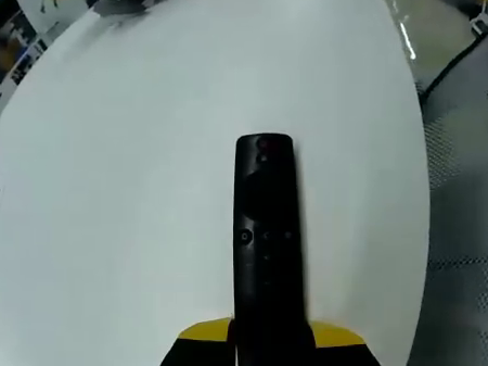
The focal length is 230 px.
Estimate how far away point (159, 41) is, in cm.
22.1
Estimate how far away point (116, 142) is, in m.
0.17
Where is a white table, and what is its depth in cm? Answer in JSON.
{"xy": [112, 199], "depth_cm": 15.6}
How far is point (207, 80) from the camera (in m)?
0.19
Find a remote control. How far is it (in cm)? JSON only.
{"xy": [267, 253], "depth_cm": 11.4}
